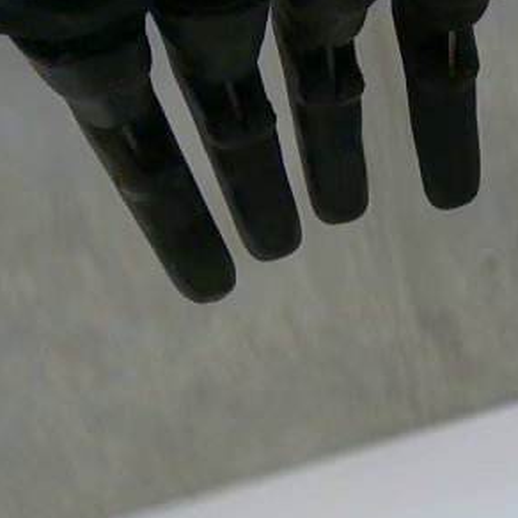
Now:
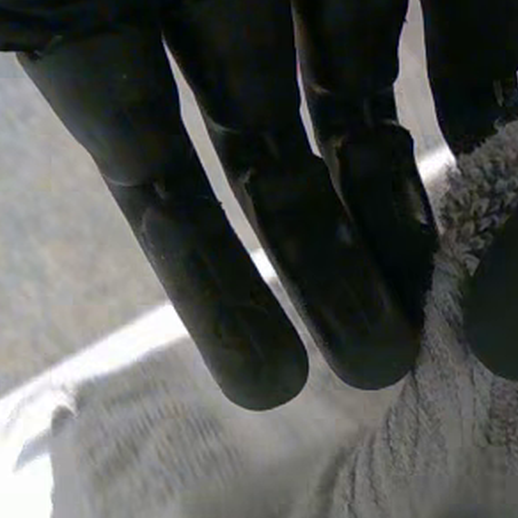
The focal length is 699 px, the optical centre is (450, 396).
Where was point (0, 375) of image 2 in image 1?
out of view
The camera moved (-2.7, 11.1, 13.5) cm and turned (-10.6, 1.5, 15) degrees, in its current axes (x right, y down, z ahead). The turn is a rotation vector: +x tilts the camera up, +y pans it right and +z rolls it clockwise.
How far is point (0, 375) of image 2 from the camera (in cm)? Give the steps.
Match in image 1: out of view, so can't triangulate
Depth ≈ 49.6 cm
